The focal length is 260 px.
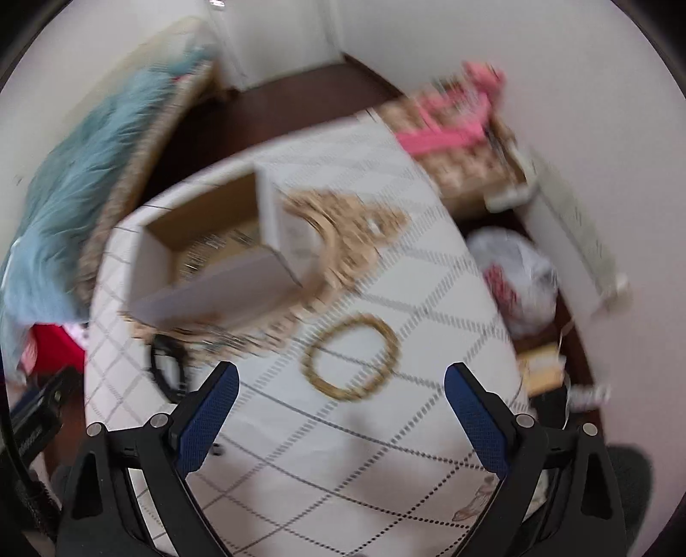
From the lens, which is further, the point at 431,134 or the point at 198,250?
the point at 431,134

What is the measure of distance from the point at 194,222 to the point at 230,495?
0.991ft

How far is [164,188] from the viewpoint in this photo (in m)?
1.201

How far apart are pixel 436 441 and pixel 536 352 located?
51.2 centimetres

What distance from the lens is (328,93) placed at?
1.336 m

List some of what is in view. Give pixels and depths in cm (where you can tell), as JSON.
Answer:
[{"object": "pink plush toy", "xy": [446, 124], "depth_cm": 66.1}, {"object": "white plastic bag", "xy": [519, 274], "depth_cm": 48.7}, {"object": "box", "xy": [215, 274], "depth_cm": 19.2}, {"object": "wall power strip", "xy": [575, 232]}, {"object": "bead bracelet", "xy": [352, 358]}]

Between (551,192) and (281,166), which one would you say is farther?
(551,192)

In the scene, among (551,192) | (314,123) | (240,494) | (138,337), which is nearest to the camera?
(240,494)

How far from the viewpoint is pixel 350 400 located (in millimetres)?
203

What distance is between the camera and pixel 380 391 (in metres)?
0.203

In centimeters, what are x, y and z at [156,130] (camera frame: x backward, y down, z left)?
(-69.0, -62.5, 71.7)

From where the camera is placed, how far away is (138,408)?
0.226 m

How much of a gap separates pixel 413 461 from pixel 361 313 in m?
0.137

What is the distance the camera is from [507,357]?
0.632ft

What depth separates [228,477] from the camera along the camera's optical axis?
0.608 ft

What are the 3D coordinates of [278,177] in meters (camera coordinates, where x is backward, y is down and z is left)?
(-0.334, -0.157, 0.086)

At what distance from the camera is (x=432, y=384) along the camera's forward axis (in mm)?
197

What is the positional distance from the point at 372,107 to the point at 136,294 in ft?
4.712
